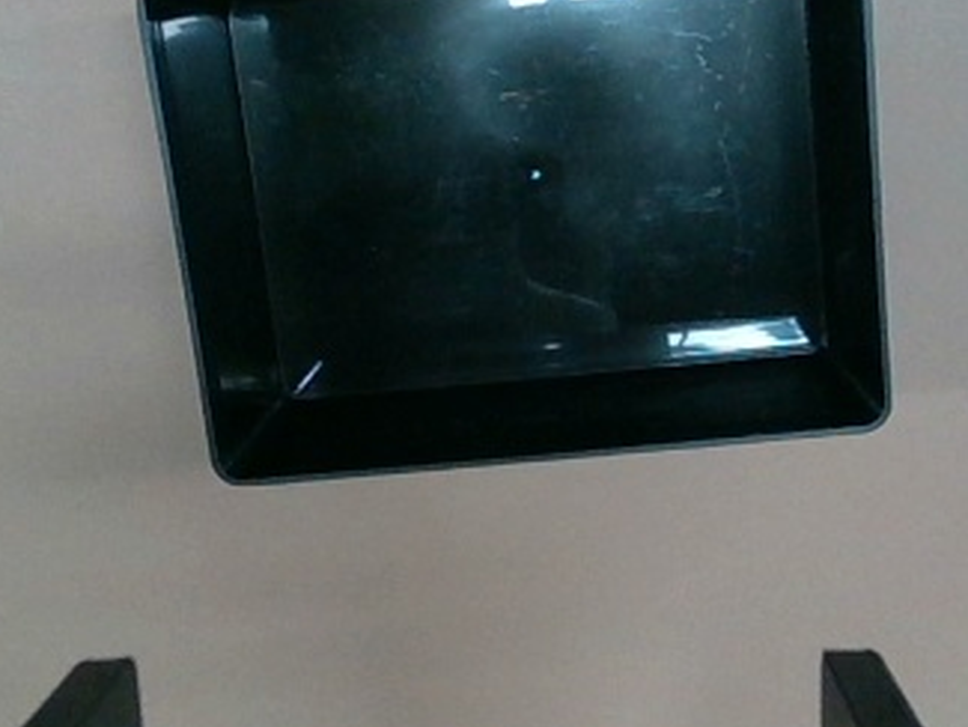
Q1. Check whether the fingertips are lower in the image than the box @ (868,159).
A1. Yes.

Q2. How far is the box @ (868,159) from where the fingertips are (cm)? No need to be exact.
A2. 41 cm.

